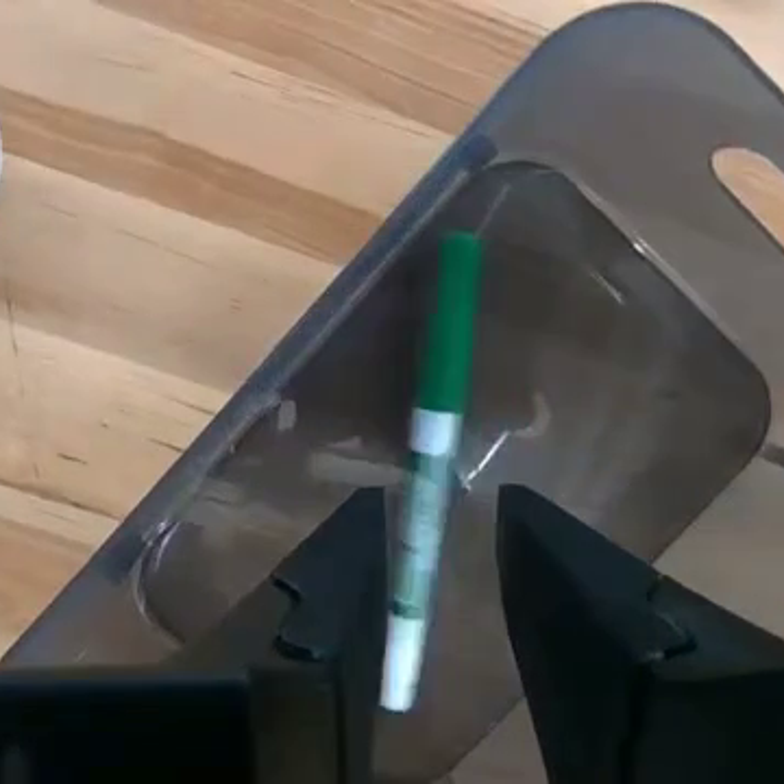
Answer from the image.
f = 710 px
**Question:** Should the hand be moved left or right to match up with the grey bin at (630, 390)?
**Answer:** right

**Question:** Hey, is the hand aimed at the green-and-white marker to within about 1 cm?
**Answer:** no

**Question:** Distance the end effector must still advance to draw level with the grey bin (cm)? Number only.
**Answer:** 9.6

**Question:** The green-and-white marker — how far ahead of the fingertips along the approach axis (cm)? Number only.
**Answer:** 7.6

